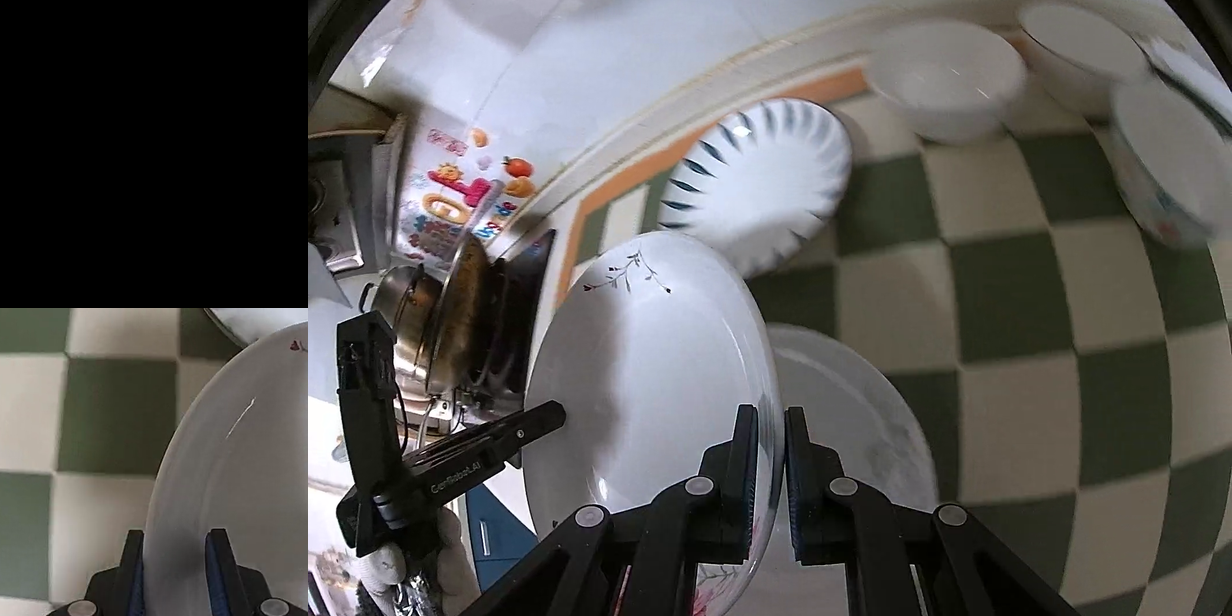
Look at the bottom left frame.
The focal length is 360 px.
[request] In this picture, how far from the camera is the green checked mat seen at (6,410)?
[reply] Roughly 9 in.
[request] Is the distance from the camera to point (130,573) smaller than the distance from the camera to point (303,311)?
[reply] Yes
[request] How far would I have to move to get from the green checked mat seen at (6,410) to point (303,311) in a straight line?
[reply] Roughly 9 in.
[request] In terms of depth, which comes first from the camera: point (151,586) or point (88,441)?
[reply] Point (151,586).
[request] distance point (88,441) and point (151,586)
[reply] I get 5 in.
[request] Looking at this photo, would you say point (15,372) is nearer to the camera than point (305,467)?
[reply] No
